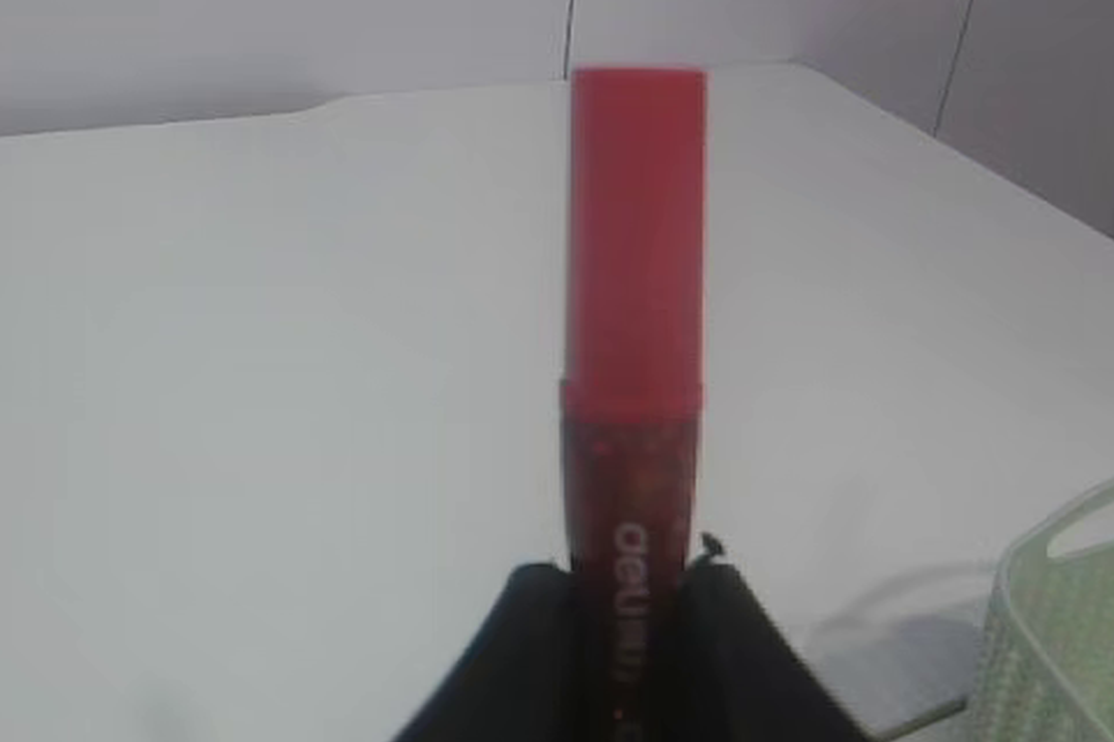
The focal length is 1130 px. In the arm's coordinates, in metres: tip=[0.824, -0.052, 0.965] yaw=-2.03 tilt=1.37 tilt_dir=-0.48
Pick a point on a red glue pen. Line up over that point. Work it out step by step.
Red glue pen: at (639, 294)
Where the gripper would land: (625, 646)
Gap right in the image: about -0.004 m
Gap up in the image: about 0.004 m
Image right, in the arm's axes = (cos(yaw), sin(yaw)) = (cos(-2.03), sin(-2.03)) = (-0.443, -0.896)
Image up, in the arm's axes = (-sin(yaw), cos(yaw)) = (0.896, -0.443)
Move = gap right * image right + gap up * image up = -0.004 * (-0.443, -0.896) + 0.004 * (0.896, -0.443) = (0.005, 0.002) m
New position = tip + move = (0.824, -0.052) + (0.005, 0.002) = (0.829, -0.050) m
Length of the move = sqrt(0.005^2 + 0.002^2) = 0.005 m
Already lined up (within 0.02 m)? 0.005 < 0.02, so yes
